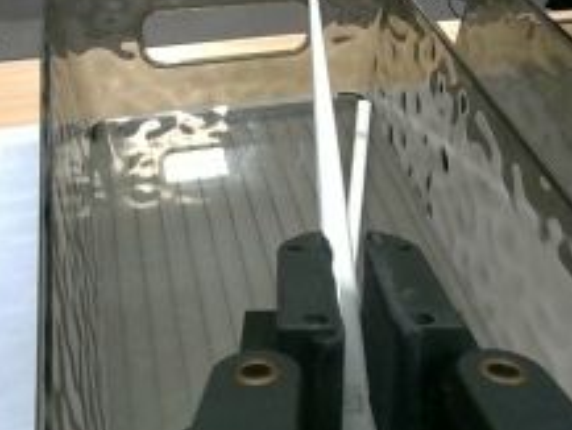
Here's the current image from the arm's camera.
estimated depth of point (x=536, y=106) (cm) = 26.1
depth reading for point (x=11, y=151) (cm) = 28.6
camera-nearest of point (x=191, y=143) and point (x=162, y=278) = point (x=162, y=278)
farthest of point (x=309, y=175) and point (x=1, y=125) = point (x=1, y=125)
point (x=1, y=125)–point (x=536, y=106) distance (cm) = 28.4
real distance point (x=380, y=25) to point (x=191, y=143) (cm) = 11.2
